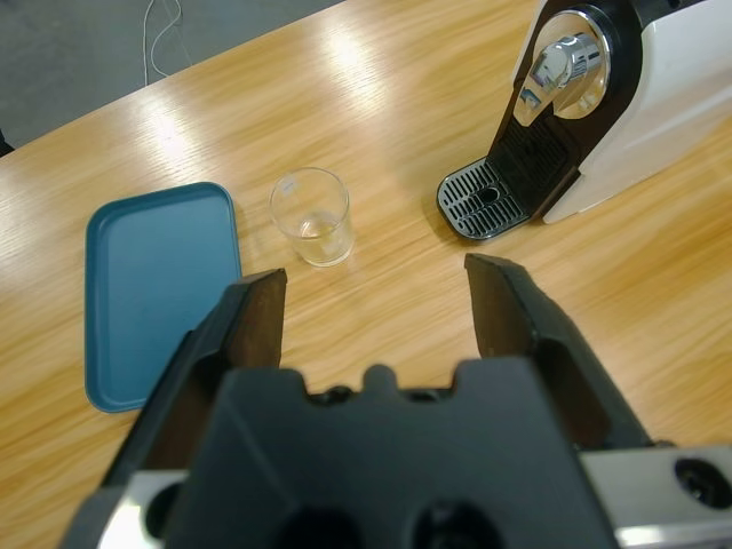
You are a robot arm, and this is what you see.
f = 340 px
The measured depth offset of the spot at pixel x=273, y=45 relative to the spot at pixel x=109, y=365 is 99 millimetres.
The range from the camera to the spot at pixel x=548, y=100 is 220 millimetres.
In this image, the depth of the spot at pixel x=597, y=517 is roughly 40 millimetres.
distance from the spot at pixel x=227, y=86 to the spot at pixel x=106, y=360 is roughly 367 millimetres
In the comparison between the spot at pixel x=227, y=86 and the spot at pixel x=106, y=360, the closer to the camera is the spot at pixel x=106, y=360.
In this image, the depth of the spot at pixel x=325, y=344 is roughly 355 millimetres.
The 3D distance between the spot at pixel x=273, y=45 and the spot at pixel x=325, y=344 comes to 414 millimetres.
